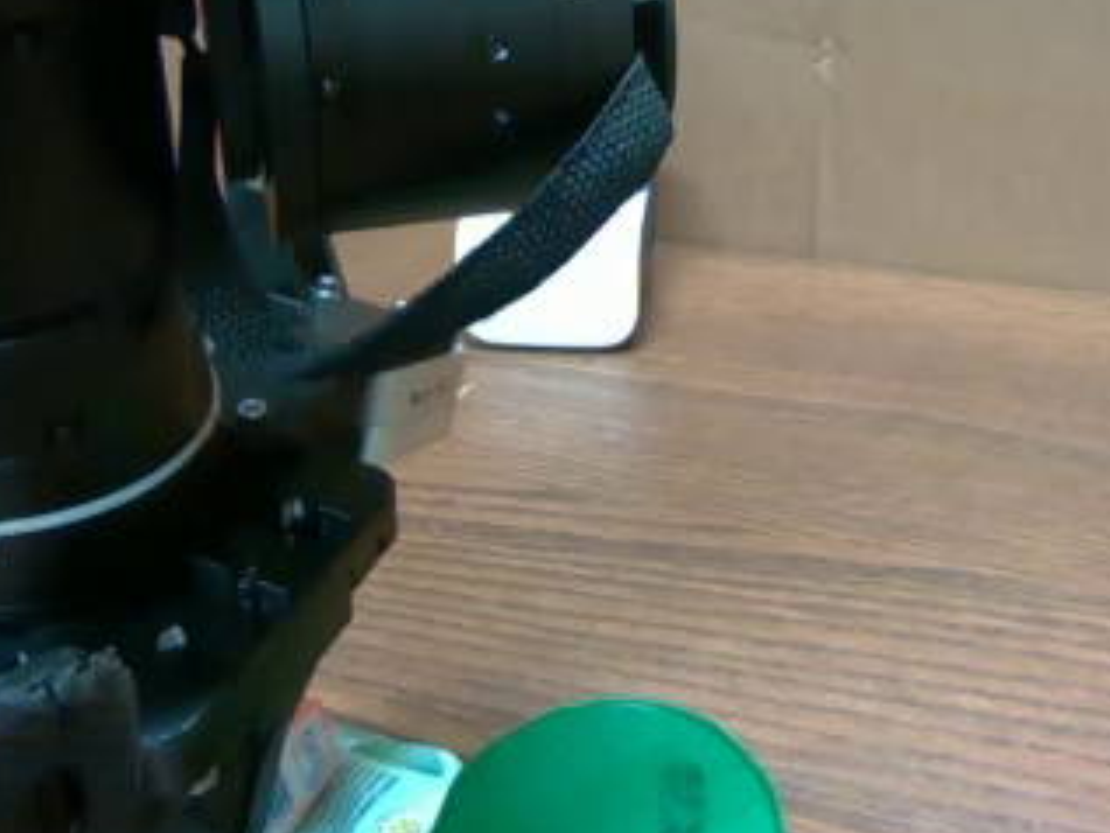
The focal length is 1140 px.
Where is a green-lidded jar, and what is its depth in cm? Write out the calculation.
Location: (611, 831)
Endpoints: (442, 815), (779, 815)
Apparent size = 779 − 442 = 337 px
Physical size ≈ 6.2 cm
Distance from the camera = focal length × physical size / apparent size = 1140 × 6.2 / 337 = 21.0 cm
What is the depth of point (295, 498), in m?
0.204
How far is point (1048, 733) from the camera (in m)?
0.330
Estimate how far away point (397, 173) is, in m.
0.156
